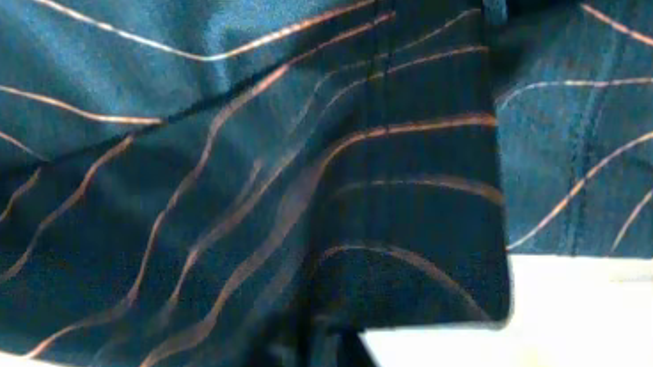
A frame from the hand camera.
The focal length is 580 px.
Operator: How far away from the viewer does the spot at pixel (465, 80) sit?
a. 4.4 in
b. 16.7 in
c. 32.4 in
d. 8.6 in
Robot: a
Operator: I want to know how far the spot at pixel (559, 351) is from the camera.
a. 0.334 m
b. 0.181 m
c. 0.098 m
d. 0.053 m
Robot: b
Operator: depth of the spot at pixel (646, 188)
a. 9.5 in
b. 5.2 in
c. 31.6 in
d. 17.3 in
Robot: b
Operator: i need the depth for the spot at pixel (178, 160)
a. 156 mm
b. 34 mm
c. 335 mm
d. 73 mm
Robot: a
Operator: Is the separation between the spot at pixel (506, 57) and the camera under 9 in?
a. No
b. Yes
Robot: b
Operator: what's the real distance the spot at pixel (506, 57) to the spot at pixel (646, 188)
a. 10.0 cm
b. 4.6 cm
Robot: b
